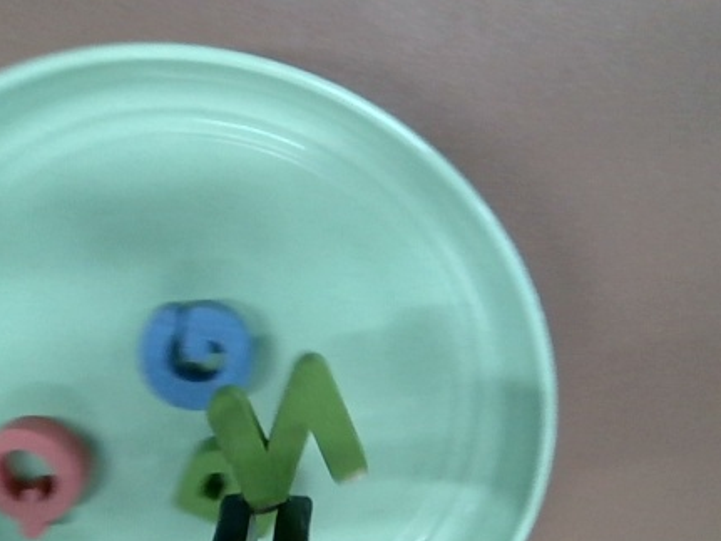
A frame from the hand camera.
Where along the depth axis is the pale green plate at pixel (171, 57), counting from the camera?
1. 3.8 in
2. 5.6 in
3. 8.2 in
2
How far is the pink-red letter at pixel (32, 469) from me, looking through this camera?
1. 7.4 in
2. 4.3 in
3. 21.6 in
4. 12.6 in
1
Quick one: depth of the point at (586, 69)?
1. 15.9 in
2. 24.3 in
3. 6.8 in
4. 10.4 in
3
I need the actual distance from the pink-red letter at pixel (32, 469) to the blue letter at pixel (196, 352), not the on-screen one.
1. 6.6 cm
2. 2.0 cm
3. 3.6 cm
1
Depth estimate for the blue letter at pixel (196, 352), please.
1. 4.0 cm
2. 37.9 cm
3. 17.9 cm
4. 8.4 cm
3
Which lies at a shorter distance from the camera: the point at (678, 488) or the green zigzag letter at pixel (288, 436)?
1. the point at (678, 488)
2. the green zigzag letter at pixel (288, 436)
2
